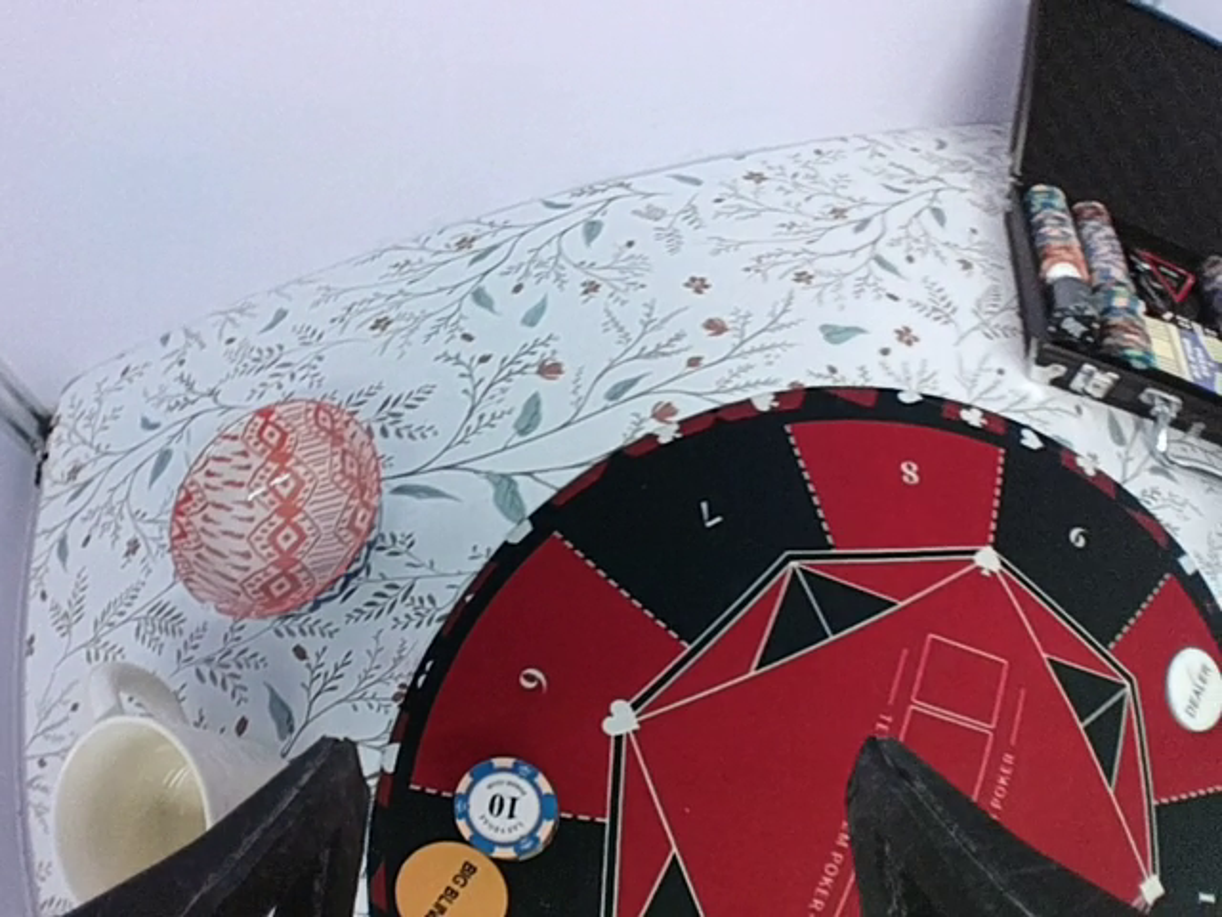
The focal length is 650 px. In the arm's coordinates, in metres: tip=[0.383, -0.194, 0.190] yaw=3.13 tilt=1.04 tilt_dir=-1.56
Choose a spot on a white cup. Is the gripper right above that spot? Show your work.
White cup: at (149, 782)
Going straight down, the gripper lands at: (626, 818)
Offset right in the image ~ -0.219 m
Offset up in the image ~ -0.011 m (measured in the arm's xy plane; from this camera angle, the point appears above the landing spot)
Image right, in the arm's axes = (cos(yaw), sin(yaw)) = (cos(3.13), sin(3.13)) = (-1.000, 0.012)
Image up, in the arm's axes = (-sin(yaw), cos(yaw)) = (-0.012, -1.000)
Move = offset right * image right + offset up * image up = -0.219 * (-1.000, 0.012) + (-0.011) * (-0.012, -1.000) = (0.219, 0.008) m
Goal = tip + move = (0.383, -0.194) + (0.219, 0.008) = (0.602, -0.186) m
Length of the move = sqrt(0.219**2 + 0.008**2) = 0.219 m
Lined up (within 0.02 m)? 0.219 >= 0.02, so no
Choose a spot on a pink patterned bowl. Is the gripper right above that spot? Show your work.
Pink patterned bowl: at (277, 501)
Going straight down, the gripper lands at: (626, 818)
Offset right in the image ~ -0.187 m
Offset up in the image ~ 0.150 m
Image right, in the arm's axes = (cos(yaw), sin(yaw)) = (cos(3.13), sin(3.13)) = (-1.000, 0.012)
Image up, in the arm's axes = (-sin(yaw), cos(yaw)) = (-0.012, -1.000)
Move = offset right * image right + offset up * image up = -0.187 * (-1.000, 0.012) + 0.150 * (-0.012, -1.000) = (0.185, -0.152) m
Goal = tip + move = (0.383, -0.194) + (0.185, -0.152) = (0.568, -0.346) m
Length of the move = sqrt(0.185**2 + (-0.152)**2) = 0.239 m
Lined up (within 0.02 m)? 0.239 >= 0.02, so no
